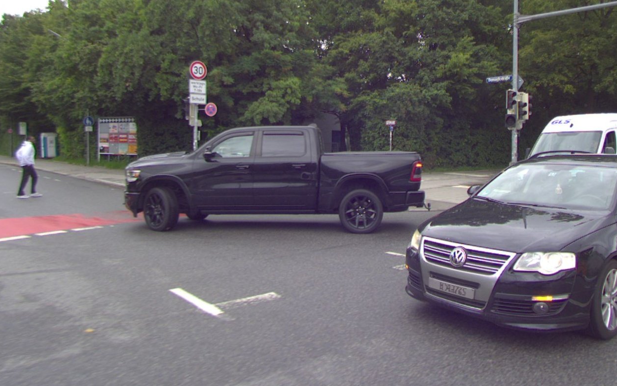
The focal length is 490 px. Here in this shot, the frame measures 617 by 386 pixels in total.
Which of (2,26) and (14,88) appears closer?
(14,88)

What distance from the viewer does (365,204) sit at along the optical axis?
8904 millimetres

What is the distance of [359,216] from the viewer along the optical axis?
8.90 metres

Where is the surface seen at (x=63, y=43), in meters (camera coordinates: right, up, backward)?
(-12.81, 7.56, -25.77)

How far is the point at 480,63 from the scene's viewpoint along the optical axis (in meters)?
24.1

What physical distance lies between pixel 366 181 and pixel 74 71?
79.2ft

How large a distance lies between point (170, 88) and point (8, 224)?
591 inches

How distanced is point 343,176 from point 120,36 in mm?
18255

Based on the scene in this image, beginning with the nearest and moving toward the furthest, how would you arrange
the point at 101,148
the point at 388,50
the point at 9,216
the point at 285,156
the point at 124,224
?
the point at 285,156
the point at 124,224
the point at 9,216
the point at 388,50
the point at 101,148

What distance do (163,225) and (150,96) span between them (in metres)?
16.1

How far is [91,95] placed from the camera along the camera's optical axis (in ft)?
80.6

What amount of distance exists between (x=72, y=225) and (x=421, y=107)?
16958 millimetres

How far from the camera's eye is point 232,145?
9.50 metres

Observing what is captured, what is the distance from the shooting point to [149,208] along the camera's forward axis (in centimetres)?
934

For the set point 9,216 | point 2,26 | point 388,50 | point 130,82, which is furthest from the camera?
point 2,26

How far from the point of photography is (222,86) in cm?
2690

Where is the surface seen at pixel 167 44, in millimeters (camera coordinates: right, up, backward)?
(-6935, 7060, -23976)

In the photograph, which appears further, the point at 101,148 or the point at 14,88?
the point at 14,88

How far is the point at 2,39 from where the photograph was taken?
47073 millimetres

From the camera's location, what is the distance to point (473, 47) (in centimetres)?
2430

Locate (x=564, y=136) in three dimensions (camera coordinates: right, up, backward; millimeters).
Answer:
(7372, 1551, -13684)

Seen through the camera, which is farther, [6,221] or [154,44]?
[154,44]

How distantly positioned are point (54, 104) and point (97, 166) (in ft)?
24.0
